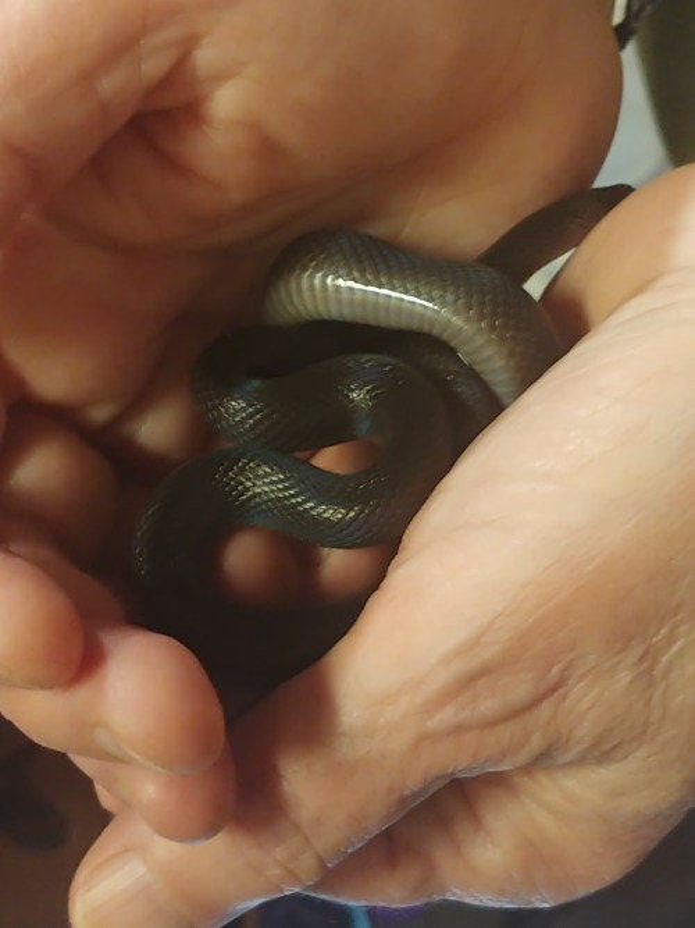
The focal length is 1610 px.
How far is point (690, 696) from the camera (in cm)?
17.2
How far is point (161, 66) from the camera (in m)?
0.173
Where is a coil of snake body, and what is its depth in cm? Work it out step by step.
Position in the image: (341, 391)
Opposite edges: (157, 629), (616, 187)
Size in the image = sqrt((616 - 157)^2 + (629 - 187)^2) = 637 px
Real size: about 8.0 cm
Depth = focal length * real size / size in the image = 1610 * 8.0 / 637 = 20.2 cm
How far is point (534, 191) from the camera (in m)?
0.221
